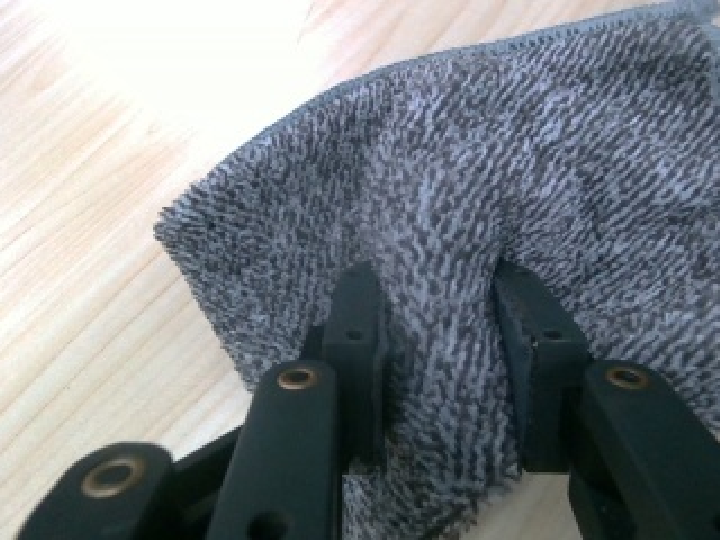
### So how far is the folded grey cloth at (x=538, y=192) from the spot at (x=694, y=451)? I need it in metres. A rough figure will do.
approximately 0.06 metres

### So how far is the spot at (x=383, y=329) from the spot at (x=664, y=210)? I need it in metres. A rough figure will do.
approximately 0.06 metres

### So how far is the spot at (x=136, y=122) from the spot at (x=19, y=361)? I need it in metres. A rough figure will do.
approximately 0.10 metres

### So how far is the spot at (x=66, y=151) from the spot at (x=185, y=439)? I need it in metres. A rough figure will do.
approximately 0.14 metres

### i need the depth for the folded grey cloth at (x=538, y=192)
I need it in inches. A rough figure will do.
approximately 4 inches

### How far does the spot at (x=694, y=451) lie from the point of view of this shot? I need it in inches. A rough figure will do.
approximately 2 inches

